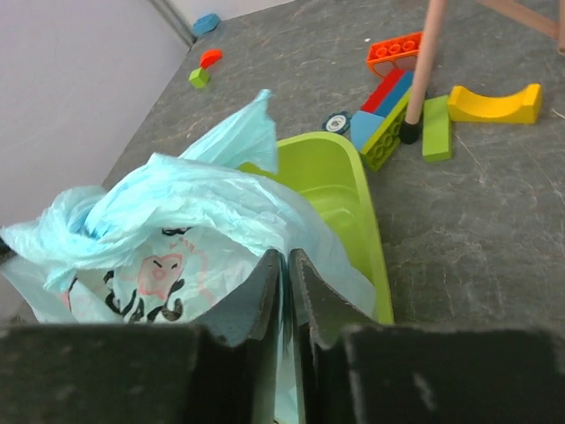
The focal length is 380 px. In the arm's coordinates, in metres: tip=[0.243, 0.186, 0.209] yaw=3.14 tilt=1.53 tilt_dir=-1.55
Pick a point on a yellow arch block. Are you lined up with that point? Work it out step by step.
Yellow arch block: at (494, 103)
Going straight down, the gripper lands at: (426, 370)
Gap right in the picture ≈ 0.117 m
Gap up in the picture ≈ 0.223 m
Picture right, in the arm's axes = (cos(yaw), sin(yaw)) = (cos(3.14), sin(3.14)) = (-1.000, 0.002)
Picture up, in the arm's axes = (-sin(yaw), cos(yaw)) = (-0.002, -1.000)
Move = gap right × picture right + gap up × picture up = 0.117 × (-1.000, 0.002) + 0.223 × (-0.002, -1.000) = (-0.117, -0.223) m
Goal = tip + move = (0.243, 0.186) + (-0.117, -0.223) = (0.126, -0.037) m
Distance to move = √((-0.117)² + (-0.223)²) = 0.252 m
Lined up (within 0.02 m)? 0.252 ≥ 0.02, so no
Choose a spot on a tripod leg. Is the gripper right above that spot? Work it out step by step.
Tripod leg: at (423, 62)
Going straight down, the gripper lands at: (426, 370)
Gap right in the picture ≈ 0.071 m
Gap up in the picture ≈ 0.225 m
Picture right, in the arm's axes = (cos(yaw), sin(yaw)) = (cos(3.14), sin(3.14)) = (-1.000, 0.002)
Picture up, in the arm's axes = (-sin(yaw), cos(yaw)) = (-0.002, -1.000)
Move = gap right × picture right + gap up × picture up = 0.071 × (-1.000, 0.002) + 0.225 × (-0.002, -1.000) = (-0.071, -0.225) m
Goal = tip + move = (0.243, 0.186) + (-0.071, -0.225) = (0.172, -0.039) m
Distance to move = √((-0.071)² + (-0.225)²) = 0.236 m
Lined up (within 0.02 m)? 0.236 ≥ 0.02, so no
